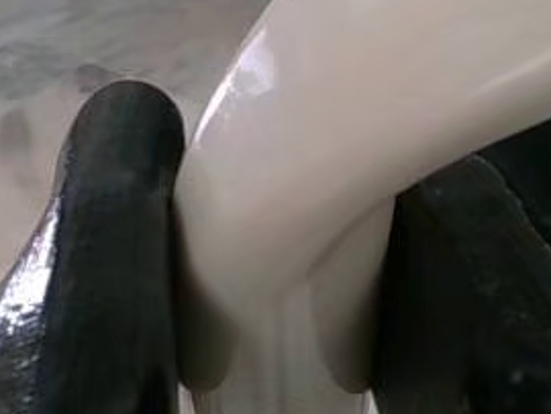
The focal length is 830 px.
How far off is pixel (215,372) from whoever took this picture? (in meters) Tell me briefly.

Relative to the camera, pixel (215,372) sits at a depth of 0.079 meters.

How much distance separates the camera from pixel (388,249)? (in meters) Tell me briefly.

Along the camera's viewing axis, pixel (388,249) is 0.077 meters out.

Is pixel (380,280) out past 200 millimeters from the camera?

no

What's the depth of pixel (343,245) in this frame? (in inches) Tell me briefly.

Pixel (343,245) has a depth from the camera of 2.7 inches.

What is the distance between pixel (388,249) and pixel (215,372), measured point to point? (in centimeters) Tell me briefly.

Taking depth into account, pixel (388,249) and pixel (215,372) are 2.0 centimeters apart.

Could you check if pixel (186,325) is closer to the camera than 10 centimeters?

yes

